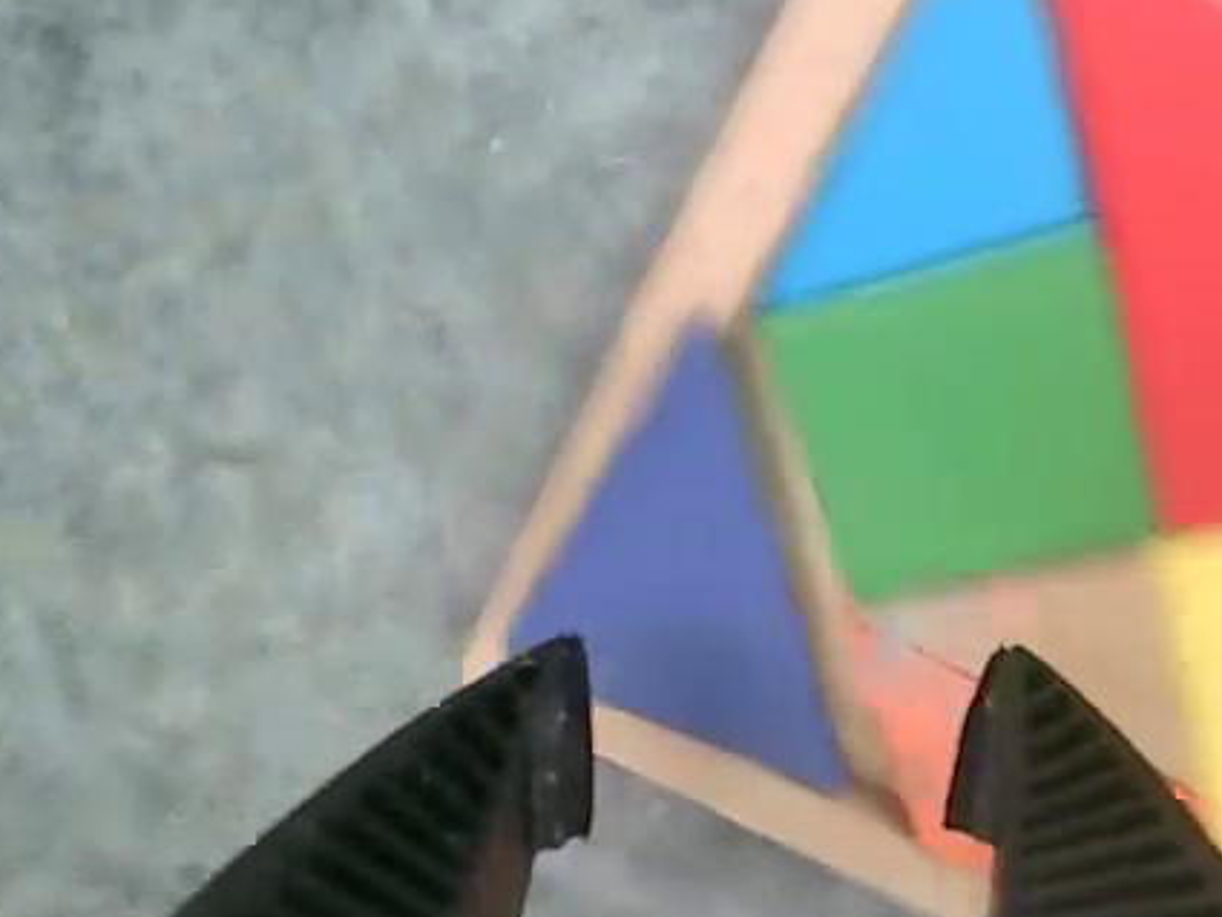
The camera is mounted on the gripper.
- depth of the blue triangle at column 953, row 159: 5.5 in
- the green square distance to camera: 6.0 in
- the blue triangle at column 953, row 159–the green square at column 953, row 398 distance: 1.1 in
